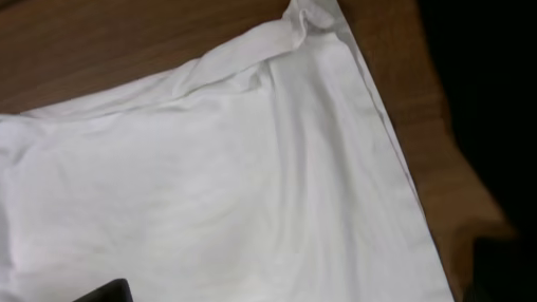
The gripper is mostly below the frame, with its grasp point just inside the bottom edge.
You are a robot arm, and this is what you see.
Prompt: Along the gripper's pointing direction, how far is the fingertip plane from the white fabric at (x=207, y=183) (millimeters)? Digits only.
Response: 231

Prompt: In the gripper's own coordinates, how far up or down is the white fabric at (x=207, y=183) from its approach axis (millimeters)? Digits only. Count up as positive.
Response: -79

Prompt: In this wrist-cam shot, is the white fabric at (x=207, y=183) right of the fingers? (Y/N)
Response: N.

